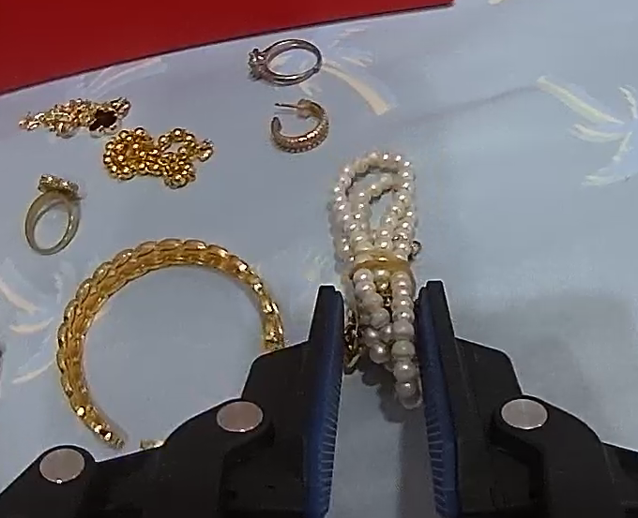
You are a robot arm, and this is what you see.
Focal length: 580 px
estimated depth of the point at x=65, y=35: 196 millimeters
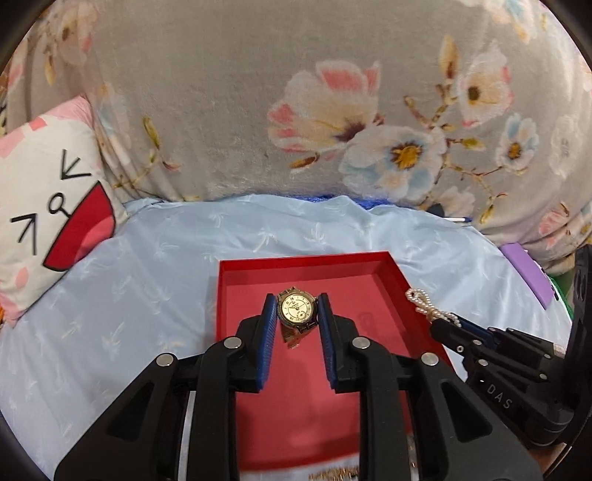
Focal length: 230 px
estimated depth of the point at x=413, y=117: 314 millimeters
